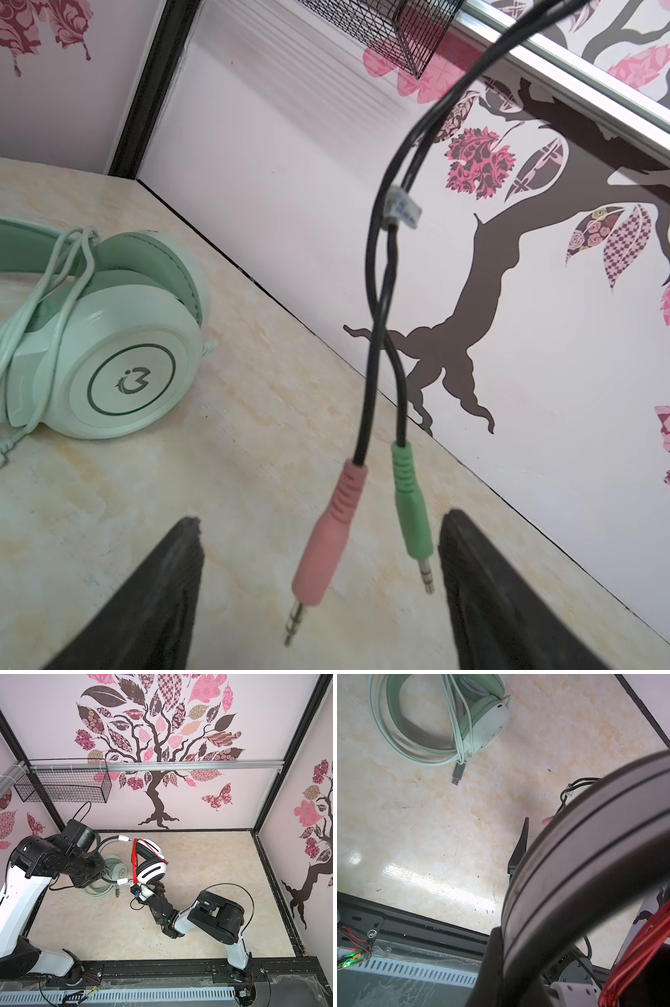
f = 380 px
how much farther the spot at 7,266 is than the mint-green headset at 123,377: 0.057 m.
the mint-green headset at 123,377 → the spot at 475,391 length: 0.467 m.
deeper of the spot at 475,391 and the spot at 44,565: The spot at 475,391.
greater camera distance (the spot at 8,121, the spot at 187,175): The spot at 187,175.
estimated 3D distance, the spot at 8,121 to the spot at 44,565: 0.538 m.
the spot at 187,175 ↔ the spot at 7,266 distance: 0.395 m.
